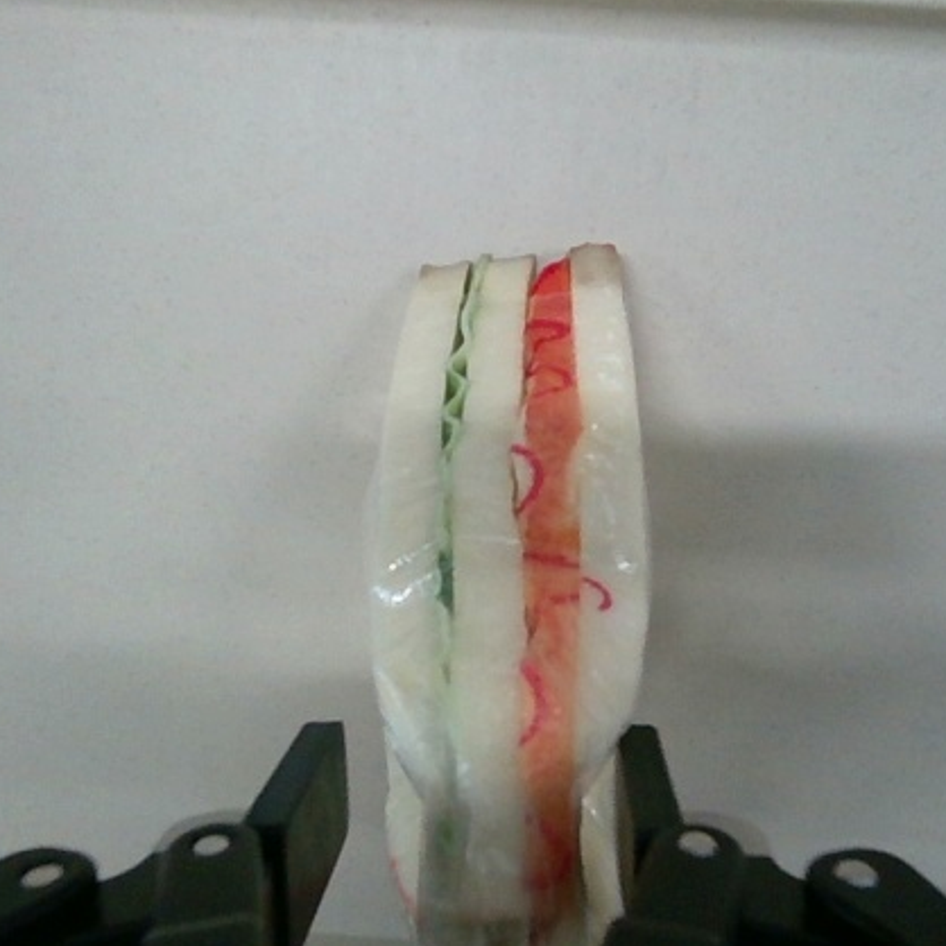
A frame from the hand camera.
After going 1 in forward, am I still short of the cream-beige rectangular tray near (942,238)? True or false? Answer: True.
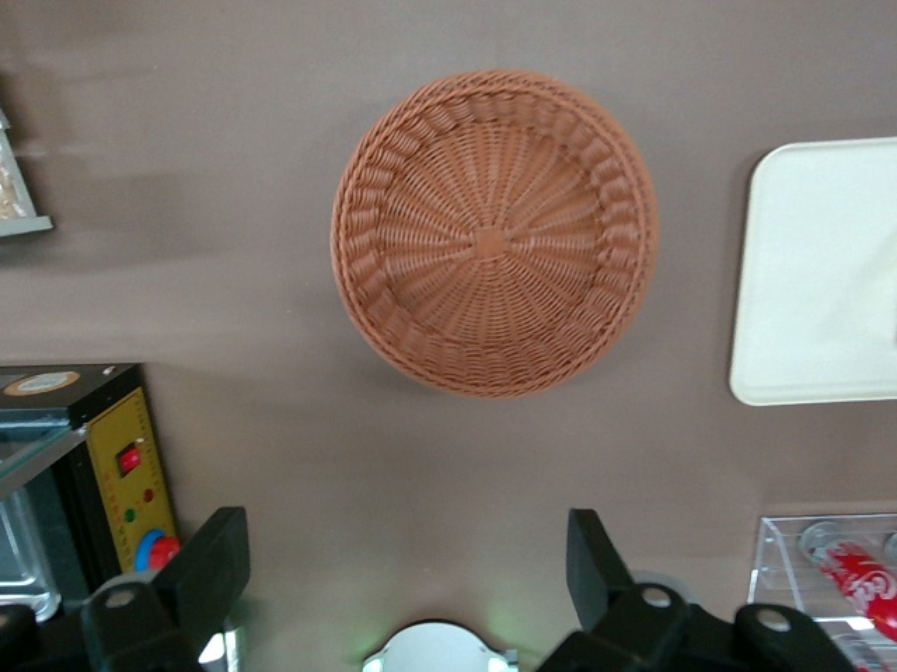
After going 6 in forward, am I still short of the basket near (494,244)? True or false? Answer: True.
